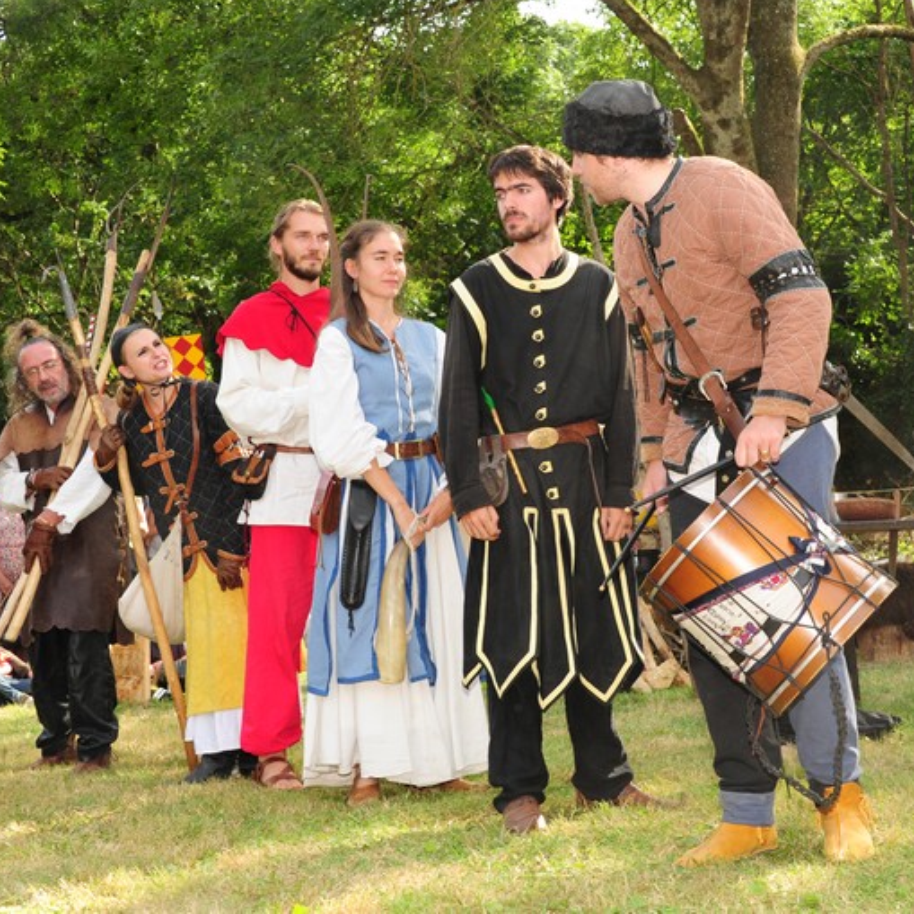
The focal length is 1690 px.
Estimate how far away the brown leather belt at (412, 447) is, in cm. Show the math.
Edges: (385, 451), (438, 444)
Actual size: about 17.6 cm
Size in the image = sqrt((438 - 385)^2 + (451 - 444)^2) = 53 px
Distance from the camera = focal length * actual size / size in the image = 1690 * 17.6 / 53 = 561.2 cm
